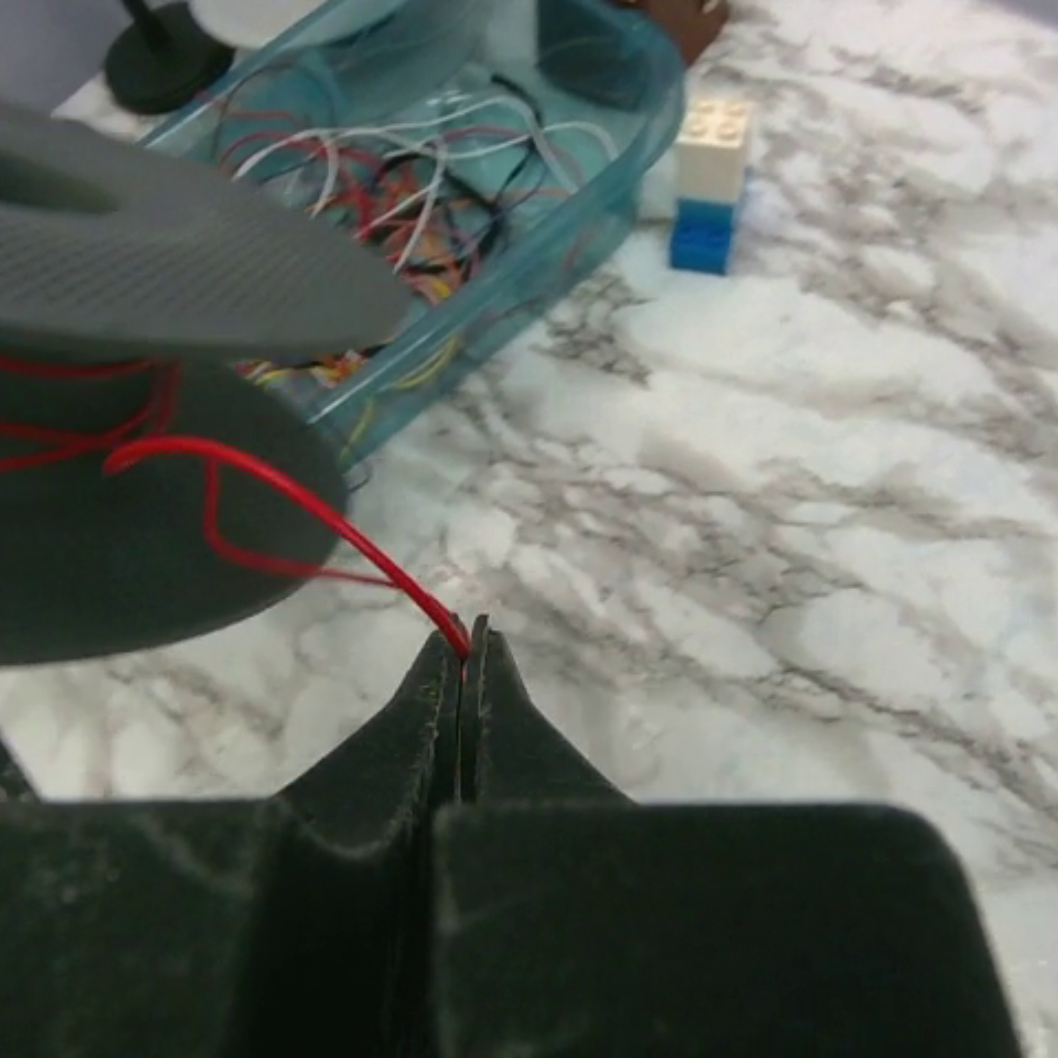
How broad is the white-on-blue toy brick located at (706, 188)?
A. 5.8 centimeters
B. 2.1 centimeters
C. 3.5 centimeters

C

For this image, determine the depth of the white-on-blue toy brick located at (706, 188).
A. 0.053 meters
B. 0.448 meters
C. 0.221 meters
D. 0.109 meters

B

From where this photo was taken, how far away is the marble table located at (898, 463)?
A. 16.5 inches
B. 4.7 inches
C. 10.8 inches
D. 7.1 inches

A

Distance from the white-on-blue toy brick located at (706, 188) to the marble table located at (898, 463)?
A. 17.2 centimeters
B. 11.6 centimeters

A

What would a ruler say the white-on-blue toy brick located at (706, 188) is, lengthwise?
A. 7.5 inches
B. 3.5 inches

B

